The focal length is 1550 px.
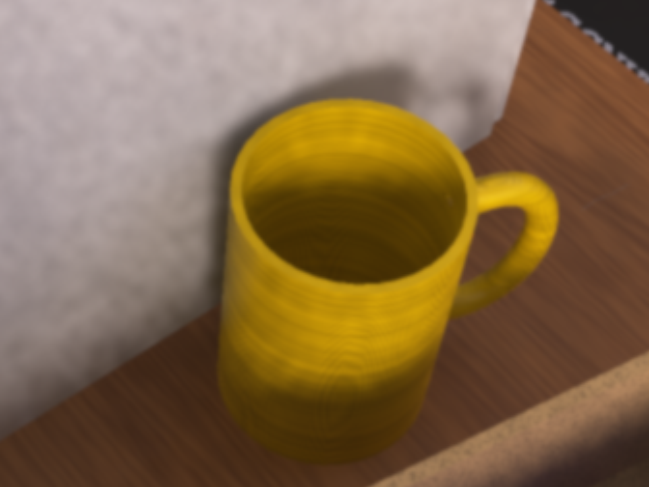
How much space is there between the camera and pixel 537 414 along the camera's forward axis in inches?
16.88

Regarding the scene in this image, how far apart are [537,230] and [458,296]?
37 millimetres

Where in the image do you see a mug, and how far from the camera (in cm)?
(354,227), 50.4 cm

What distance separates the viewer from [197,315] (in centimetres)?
52.6

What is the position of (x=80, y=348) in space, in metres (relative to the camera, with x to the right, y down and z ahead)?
(-0.077, 0.033, 0.486)

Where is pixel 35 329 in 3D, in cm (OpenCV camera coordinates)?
(-8.6, 2.6, 45.9)

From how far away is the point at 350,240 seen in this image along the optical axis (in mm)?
510

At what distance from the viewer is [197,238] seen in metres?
0.489

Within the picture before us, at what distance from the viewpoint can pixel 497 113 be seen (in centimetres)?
58.6

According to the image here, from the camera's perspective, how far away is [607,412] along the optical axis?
1.479 ft

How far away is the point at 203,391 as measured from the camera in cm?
50.9

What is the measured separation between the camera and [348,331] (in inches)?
17.10
